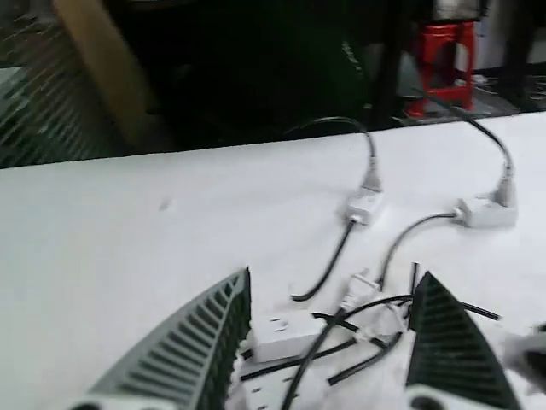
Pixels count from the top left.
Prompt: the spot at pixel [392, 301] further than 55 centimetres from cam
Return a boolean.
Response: False

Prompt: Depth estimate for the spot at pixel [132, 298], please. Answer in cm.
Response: 30.7 centimetres.

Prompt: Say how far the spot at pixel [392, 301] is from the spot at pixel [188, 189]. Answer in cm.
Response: 22.0 centimetres.

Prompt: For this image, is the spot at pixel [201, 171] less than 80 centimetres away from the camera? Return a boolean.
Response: True

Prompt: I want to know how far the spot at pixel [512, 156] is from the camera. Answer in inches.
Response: 15.5 inches.

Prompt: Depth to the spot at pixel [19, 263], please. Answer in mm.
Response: 342 millimetres.

